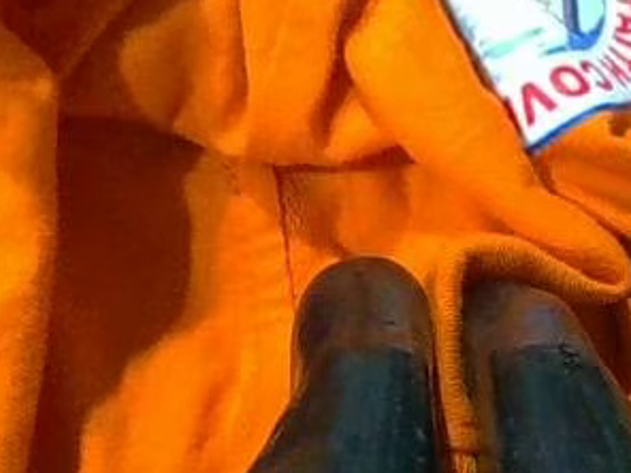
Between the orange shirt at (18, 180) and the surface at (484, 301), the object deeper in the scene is the orange shirt at (18, 180).
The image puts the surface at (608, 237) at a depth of 4.2 in.
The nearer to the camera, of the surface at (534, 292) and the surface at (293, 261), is the surface at (534, 292).
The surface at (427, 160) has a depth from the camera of 4.6 in.
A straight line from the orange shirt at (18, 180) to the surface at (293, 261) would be 1.5 in long.
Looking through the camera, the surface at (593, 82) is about 4.7 in away.
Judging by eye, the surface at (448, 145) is 4.5 in from the camera.
